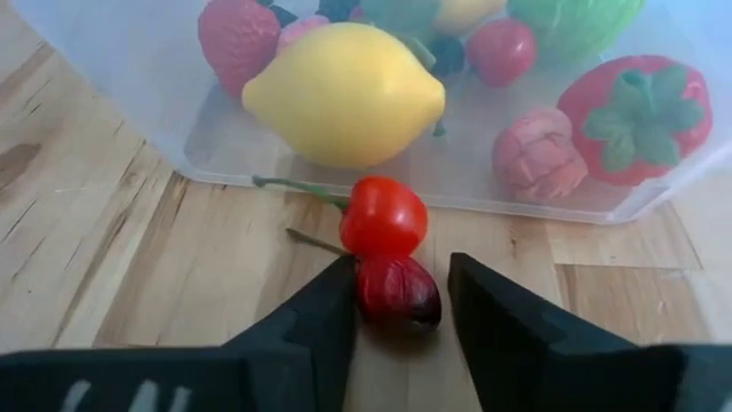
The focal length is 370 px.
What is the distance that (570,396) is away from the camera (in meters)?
0.052

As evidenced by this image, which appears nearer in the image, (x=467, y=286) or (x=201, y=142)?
(x=467, y=286)

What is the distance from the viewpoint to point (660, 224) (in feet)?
0.391

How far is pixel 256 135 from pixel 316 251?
0.127ft

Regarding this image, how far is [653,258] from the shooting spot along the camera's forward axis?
0.113 m

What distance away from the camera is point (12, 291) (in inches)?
4.38

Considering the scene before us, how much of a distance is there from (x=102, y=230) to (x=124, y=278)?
2.1 cm

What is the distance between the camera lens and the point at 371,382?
0.096m

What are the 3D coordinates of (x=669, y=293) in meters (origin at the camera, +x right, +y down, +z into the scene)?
(0.087, 0.025, 0.107)

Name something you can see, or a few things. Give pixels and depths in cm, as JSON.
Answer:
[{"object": "dark red cherry", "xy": [398, 291], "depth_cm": 9.2}, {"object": "tupperware", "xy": [150, 109], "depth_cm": 9.8}]

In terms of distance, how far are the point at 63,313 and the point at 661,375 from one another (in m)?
0.139

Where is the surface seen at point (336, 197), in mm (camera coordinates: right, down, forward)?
(-12, -4, 127)

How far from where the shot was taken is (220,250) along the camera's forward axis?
117 mm

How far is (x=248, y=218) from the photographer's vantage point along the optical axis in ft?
0.405

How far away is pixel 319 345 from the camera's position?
6.2cm

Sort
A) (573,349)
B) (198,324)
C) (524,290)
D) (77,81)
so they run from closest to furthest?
(573,349), (524,290), (198,324), (77,81)

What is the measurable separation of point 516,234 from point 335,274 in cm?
6.2

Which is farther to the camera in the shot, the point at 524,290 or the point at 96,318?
the point at 96,318
